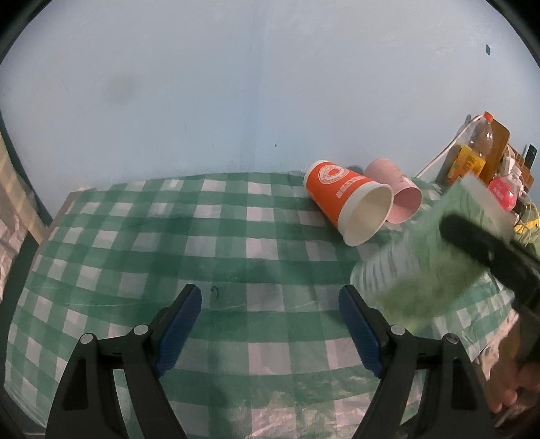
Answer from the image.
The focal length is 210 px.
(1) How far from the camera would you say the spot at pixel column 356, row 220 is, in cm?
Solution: 26.4 cm
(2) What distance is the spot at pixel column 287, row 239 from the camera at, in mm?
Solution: 252 mm
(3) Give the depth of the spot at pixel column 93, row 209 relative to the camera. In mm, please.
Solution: 247 mm
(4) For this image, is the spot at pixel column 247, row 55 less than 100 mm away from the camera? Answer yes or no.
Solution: No
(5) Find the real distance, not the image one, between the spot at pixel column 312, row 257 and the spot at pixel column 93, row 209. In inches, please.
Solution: 13.1 in
